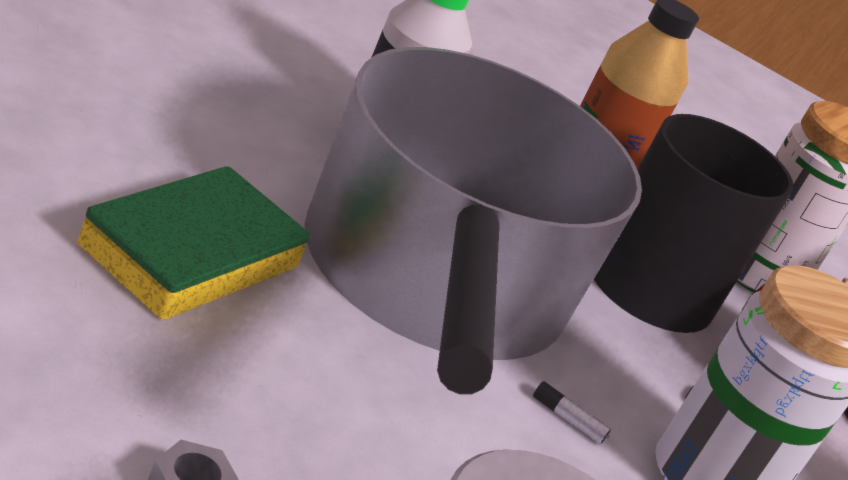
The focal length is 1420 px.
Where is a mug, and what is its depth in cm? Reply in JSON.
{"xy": [693, 223], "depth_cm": 82.9}
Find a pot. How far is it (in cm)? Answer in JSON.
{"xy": [417, 217], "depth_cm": 72.7}
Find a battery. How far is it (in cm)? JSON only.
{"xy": [572, 413], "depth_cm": 75.0}
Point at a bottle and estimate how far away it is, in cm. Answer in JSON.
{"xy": [643, 77], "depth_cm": 91.6}
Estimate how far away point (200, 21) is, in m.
0.965
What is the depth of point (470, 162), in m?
0.887
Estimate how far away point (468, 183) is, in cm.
89.4
